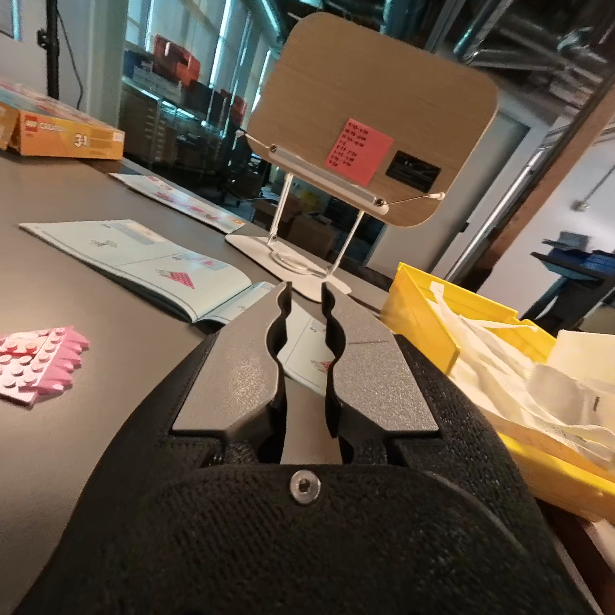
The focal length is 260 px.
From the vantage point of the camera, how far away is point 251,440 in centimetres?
7.0

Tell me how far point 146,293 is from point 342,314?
214 mm

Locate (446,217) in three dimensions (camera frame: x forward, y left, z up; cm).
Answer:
(369.1, -199.5, 128.1)

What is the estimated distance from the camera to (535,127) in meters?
3.083

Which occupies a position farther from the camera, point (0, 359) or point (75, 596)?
point (0, 359)

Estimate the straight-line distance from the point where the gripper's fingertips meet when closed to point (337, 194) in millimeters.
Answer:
309

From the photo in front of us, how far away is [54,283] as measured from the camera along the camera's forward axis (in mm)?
210

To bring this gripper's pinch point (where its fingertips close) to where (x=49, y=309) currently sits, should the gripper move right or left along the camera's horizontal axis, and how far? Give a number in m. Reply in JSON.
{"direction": "left", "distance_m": 0.187}

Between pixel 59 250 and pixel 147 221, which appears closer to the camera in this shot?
pixel 59 250

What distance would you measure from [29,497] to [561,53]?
3.707 m

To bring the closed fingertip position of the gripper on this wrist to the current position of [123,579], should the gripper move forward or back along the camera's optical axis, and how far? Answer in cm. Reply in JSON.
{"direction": "back", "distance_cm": 11.4}

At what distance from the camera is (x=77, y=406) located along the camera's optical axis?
143 millimetres

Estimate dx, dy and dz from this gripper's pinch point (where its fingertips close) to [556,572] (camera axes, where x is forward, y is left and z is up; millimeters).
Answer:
(-110, -42, -58)

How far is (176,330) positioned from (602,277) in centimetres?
224.2

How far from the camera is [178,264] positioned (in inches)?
11.81

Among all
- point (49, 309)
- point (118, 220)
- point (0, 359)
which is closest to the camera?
point (0, 359)

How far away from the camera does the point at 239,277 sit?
1.093ft

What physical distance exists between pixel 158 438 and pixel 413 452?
61mm

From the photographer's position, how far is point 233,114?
4747 mm

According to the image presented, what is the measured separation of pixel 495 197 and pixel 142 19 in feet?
15.901

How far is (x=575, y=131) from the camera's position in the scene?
6.784 ft

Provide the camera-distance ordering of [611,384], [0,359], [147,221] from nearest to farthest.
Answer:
[0,359]
[611,384]
[147,221]

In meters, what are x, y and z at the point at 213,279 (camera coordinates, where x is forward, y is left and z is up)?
(0.300, 0.109, 0.033)

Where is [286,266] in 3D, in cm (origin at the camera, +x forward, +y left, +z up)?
(45.8, 3.7, 7.2)

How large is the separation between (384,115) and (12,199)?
0.486m

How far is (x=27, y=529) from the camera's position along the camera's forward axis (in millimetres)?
101

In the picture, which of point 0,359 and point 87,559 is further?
point 0,359
